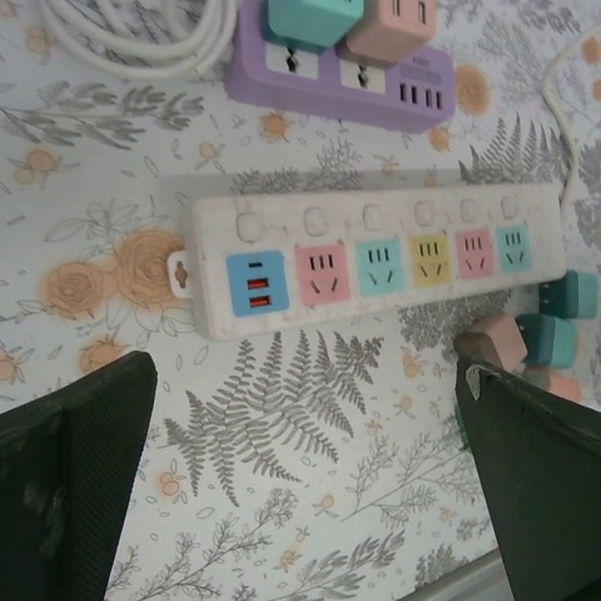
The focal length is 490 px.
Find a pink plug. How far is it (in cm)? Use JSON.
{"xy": [395, 20], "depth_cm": 26.2}
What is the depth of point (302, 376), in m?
0.32
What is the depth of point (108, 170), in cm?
26.6
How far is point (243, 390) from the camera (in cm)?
30.0
